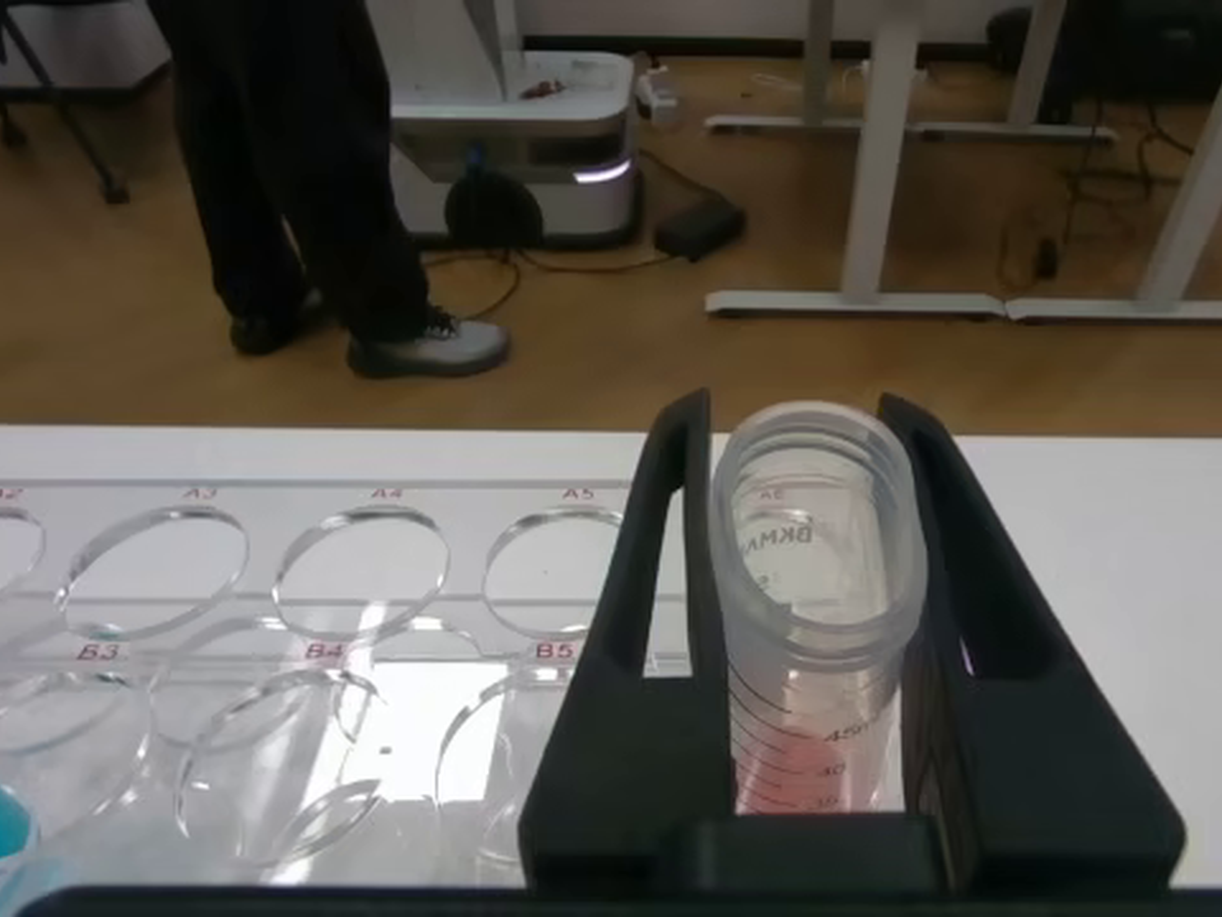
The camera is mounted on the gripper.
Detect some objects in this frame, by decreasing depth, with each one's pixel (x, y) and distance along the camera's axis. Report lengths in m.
white metal table leg: [815, 75]; 2.221 m
white metal table leg: [1039, 54]; 2.214 m
black power adapter: [1047, 258]; 1.757 m
black power adapter: [701, 230]; 1.755 m
white mobile robot base: [467, 95]; 1.635 m
gray sneaker: [449, 345]; 1.419 m
white metal table leg: [897, 34]; 1.288 m

